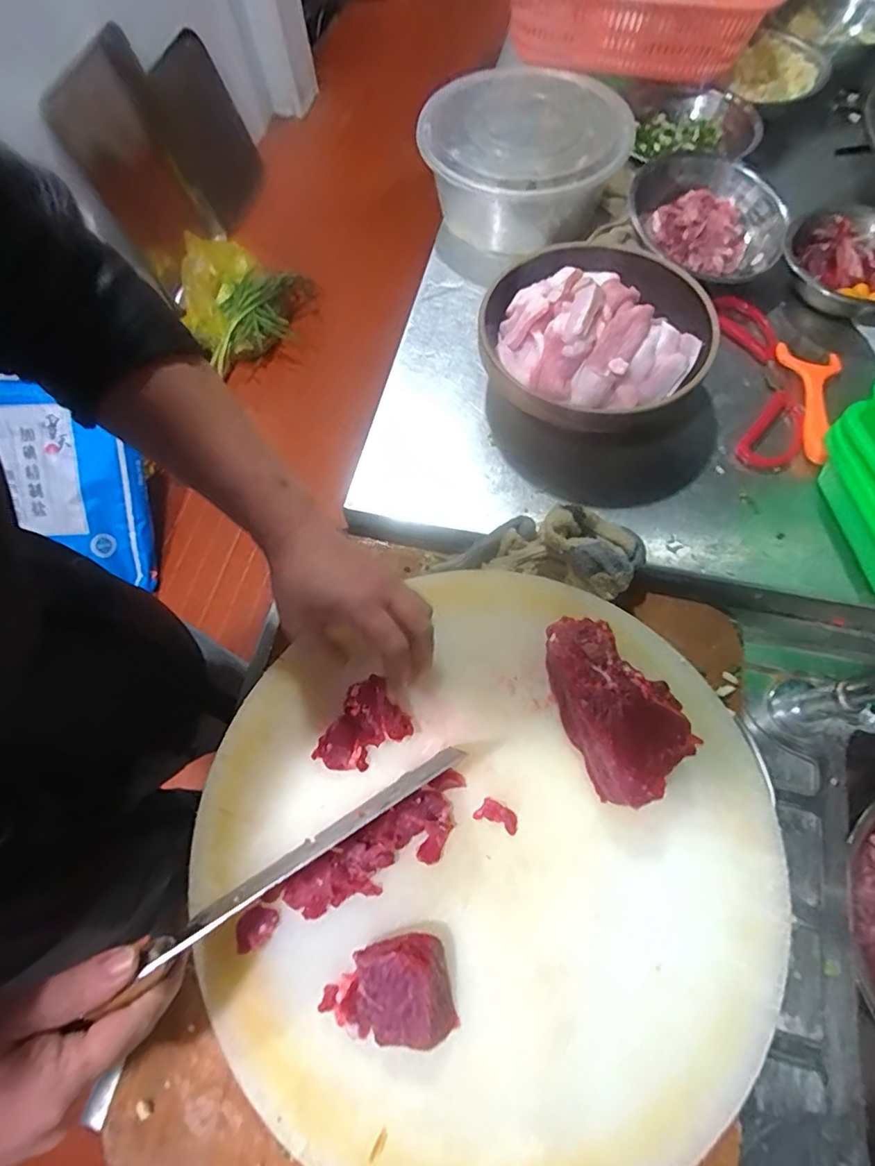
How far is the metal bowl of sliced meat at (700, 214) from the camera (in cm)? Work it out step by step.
Edges: (630, 218), (789, 218)
Real size ≈ 18.6 cm
Size in the image = 789 - 630 = 159 px
Focal length ≈ 550 px
Distance = focal length · real size / size in the image = 550 · 18.6 / 159 = 64.3 cm
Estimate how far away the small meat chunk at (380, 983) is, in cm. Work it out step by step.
Edges: (318, 1007), (455, 1007)
Real size ≈ 8.6 cm
Size in the image = 455 - 318 = 137 px
Distance = focal length · real size / size in the image = 550 · 8.6 / 137 = 34.5 cm
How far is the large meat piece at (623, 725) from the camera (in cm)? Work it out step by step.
Edges: (568, 617), (660, 799)
Real size ≈ 15.0 cm
Size in the image = √((660 - 568)² + (799 - 617)²) = 204 px
Distance = focal length · real size / size in the image = 550 · 15.0 / 204 = 40.4 cm
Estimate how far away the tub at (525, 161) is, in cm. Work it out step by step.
Edges: (487, 69), (487, 286)
Real size ≈ 26.2 cm
Size in the image = 286 - 69 = 217 px
Distance = focal length · real size / size in the image = 550 · 26.2 / 217 = 66.4 cm
